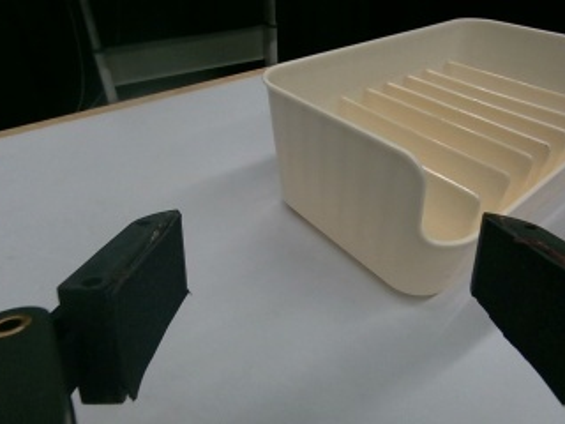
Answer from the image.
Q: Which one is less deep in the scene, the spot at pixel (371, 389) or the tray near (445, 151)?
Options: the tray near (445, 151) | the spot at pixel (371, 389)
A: the spot at pixel (371, 389)
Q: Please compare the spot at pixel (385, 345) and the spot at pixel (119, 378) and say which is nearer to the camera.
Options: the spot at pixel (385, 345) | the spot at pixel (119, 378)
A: the spot at pixel (119, 378)
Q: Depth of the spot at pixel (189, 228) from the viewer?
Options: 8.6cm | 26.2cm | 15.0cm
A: 26.2cm
